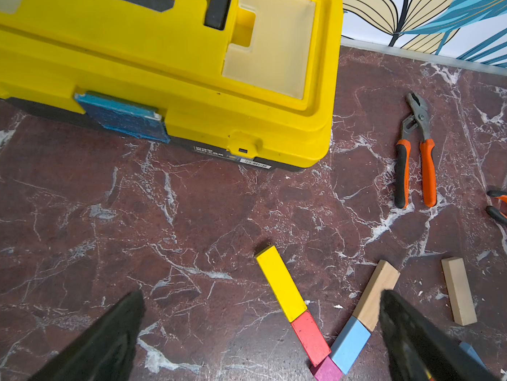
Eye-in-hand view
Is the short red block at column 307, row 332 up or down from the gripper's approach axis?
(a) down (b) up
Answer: a
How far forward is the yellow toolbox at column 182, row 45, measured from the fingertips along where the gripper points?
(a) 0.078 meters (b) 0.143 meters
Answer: b
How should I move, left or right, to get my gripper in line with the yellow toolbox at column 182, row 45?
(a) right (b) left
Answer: b
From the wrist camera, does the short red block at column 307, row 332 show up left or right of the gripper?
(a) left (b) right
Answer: b
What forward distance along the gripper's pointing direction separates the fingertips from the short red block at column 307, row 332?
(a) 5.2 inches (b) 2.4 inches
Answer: a
